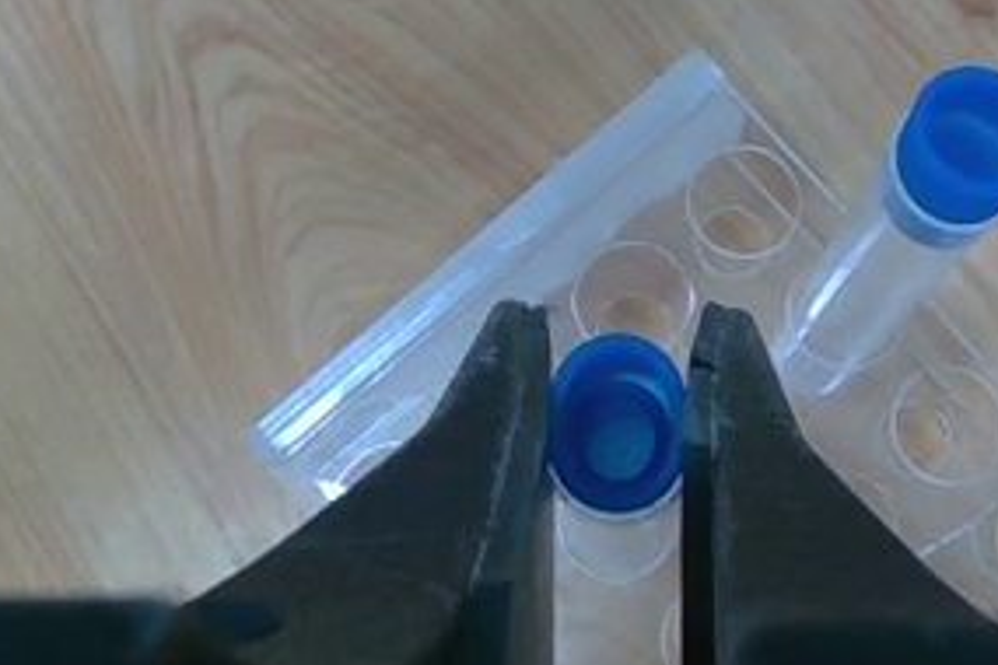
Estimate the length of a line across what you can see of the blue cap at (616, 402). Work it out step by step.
Real size ≈ 1.6 cm
Endpoints: (610, 516), (621, 334)
Apparent size = √((621 - 610)² + (516 - 334)²) = 182 px
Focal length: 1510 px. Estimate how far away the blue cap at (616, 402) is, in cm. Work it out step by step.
Distance from the camera = focal length · real size / apparent size = 1510 · 1.6 / 182 = 13.3 cm
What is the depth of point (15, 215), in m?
0.223
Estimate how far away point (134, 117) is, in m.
0.227
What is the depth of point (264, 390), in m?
0.217
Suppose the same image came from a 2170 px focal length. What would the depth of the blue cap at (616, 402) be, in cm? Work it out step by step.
Distance from the camera = focal length · real size / apparent size = 2170 · 1.6 / 182 = 19.1 cm
